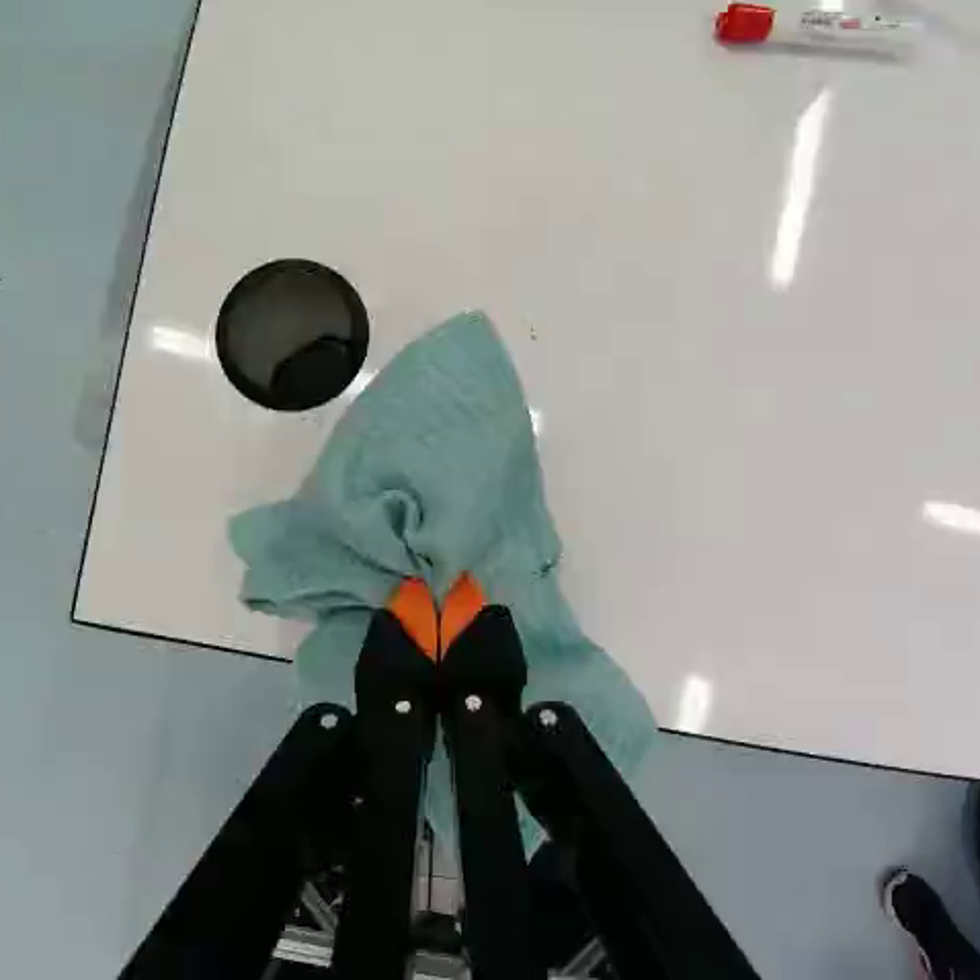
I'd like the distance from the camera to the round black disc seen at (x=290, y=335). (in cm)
about 28.9 cm
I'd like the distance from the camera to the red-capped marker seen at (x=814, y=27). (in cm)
about 27.4 cm
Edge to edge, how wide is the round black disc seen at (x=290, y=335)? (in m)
about 0.090 m
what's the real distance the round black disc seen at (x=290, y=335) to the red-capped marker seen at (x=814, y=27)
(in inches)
about 14.0 in
